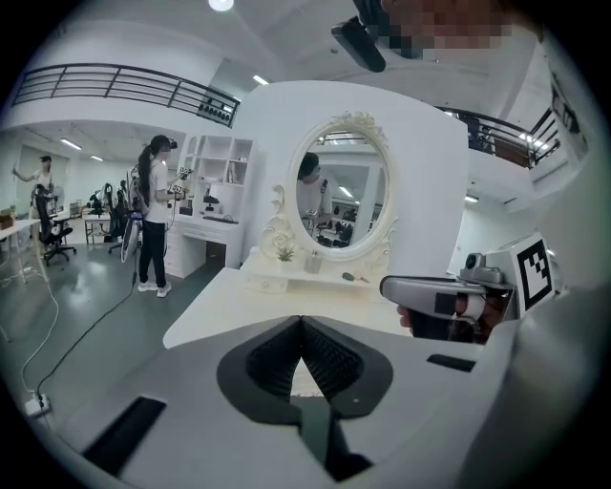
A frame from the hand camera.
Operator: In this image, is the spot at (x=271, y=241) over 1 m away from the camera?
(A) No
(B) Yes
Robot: A
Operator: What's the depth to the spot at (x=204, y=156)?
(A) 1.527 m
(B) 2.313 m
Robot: A
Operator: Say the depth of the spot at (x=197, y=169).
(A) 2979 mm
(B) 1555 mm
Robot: B
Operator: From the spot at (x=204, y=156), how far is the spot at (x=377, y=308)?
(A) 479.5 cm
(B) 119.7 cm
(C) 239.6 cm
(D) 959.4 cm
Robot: C
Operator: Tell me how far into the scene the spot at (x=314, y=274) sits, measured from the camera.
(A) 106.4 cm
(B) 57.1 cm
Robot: B
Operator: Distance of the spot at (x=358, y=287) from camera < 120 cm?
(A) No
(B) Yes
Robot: B
